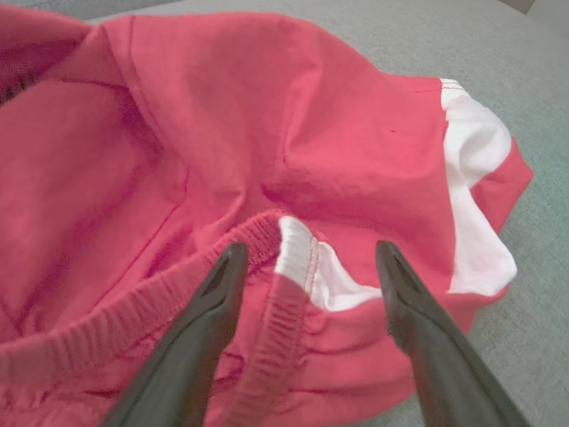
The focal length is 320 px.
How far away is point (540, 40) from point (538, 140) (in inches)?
8.77

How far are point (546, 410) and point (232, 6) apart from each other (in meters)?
0.366

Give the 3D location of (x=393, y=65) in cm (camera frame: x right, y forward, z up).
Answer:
(9.2, 26.8, 12.5)

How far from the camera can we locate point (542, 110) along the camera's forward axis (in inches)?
10.61

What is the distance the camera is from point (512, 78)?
29.2 centimetres

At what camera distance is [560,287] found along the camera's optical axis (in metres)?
0.172

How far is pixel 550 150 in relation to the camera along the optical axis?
241 mm

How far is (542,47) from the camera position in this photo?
0.354 metres

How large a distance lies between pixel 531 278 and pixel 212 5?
324 millimetres

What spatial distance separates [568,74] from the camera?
321 mm

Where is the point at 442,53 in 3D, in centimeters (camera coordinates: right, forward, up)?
(15.0, 29.9, 15.3)

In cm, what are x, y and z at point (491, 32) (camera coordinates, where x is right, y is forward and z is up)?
(23.8, 35.2, 20.9)

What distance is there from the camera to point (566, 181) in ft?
0.736

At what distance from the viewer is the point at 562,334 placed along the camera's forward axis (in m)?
0.156

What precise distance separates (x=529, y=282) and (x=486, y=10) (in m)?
0.402

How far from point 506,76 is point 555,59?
0.114 metres

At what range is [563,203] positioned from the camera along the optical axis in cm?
21.1

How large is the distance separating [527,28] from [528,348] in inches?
17.08
